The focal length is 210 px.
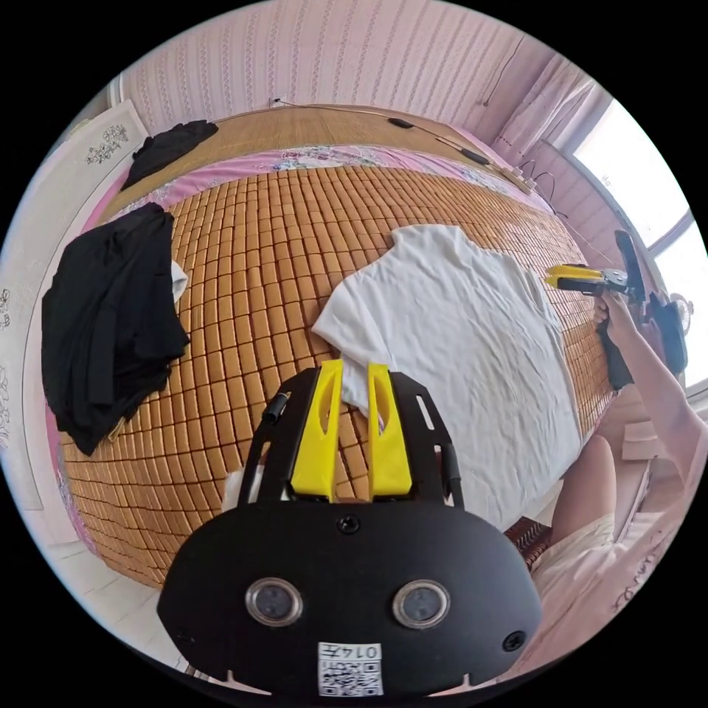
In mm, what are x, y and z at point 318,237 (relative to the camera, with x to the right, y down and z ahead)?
(-65, -203, 305)

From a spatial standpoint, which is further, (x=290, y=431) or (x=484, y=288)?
(x=484, y=288)

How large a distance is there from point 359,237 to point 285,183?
23.8 centimetres

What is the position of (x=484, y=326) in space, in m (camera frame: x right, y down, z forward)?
(0.216, -0.059, 0.316)

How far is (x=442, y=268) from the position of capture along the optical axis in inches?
13.02

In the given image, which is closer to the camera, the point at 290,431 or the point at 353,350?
the point at 290,431

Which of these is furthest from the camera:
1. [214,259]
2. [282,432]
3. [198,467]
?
[214,259]

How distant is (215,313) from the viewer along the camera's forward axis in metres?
0.243

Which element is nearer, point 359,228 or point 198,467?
point 198,467

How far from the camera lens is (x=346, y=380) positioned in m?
0.260

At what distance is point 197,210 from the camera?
0.947 feet

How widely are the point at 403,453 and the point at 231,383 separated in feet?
0.772

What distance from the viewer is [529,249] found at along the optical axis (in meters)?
0.446

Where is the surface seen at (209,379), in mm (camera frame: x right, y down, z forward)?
(-189, 24, 224)

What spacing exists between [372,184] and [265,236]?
29.0 cm

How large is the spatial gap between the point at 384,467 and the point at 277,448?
0.129ft

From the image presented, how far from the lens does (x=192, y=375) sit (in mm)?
221

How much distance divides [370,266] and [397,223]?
142 millimetres

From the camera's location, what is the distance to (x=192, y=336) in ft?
0.755

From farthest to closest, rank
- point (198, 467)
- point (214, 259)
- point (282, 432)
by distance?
point (214, 259) > point (198, 467) > point (282, 432)

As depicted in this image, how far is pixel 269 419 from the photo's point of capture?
0.081 metres

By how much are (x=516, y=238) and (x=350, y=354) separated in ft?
2.060

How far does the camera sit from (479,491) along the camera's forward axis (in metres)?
0.257
